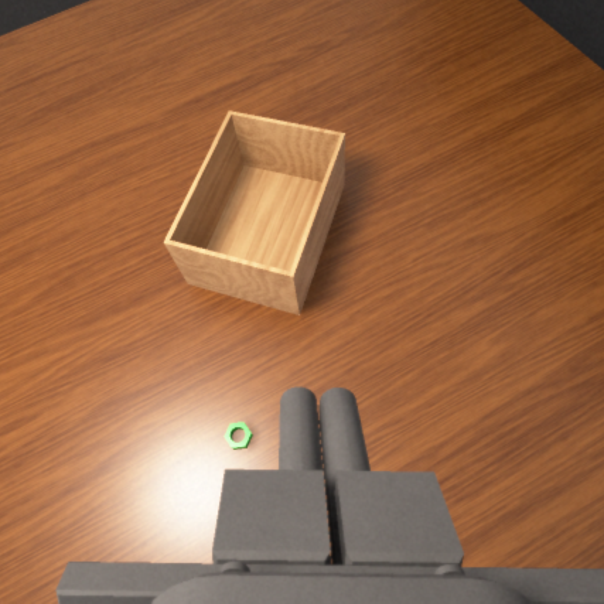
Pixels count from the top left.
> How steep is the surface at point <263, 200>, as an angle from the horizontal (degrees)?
0
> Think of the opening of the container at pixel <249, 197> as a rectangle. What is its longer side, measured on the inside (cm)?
14
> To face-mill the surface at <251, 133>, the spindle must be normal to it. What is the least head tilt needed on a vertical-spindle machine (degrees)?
90
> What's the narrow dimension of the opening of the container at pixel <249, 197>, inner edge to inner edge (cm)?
11
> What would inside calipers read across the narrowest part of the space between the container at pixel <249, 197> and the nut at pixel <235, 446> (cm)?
11
